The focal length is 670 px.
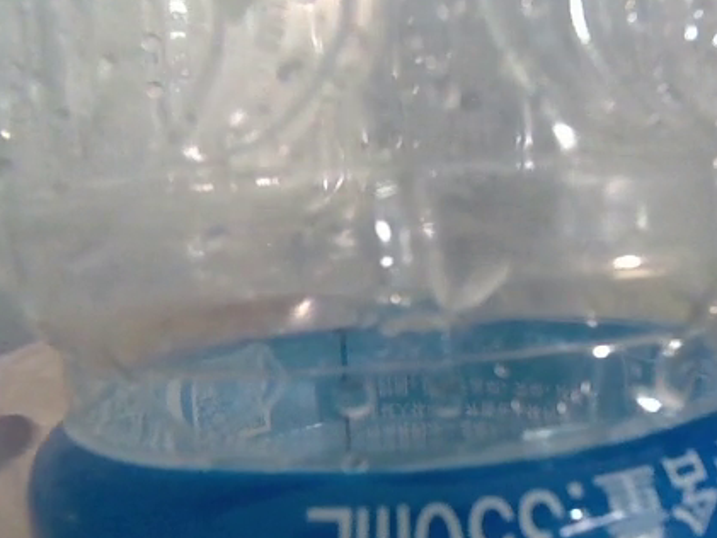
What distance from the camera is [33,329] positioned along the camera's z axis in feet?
1.216

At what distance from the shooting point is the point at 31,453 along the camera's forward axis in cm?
34.7

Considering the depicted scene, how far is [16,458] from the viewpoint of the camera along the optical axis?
0.343m

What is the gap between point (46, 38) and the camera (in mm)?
315

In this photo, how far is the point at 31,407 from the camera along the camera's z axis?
1.110 ft

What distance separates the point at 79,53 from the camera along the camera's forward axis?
1.051 feet
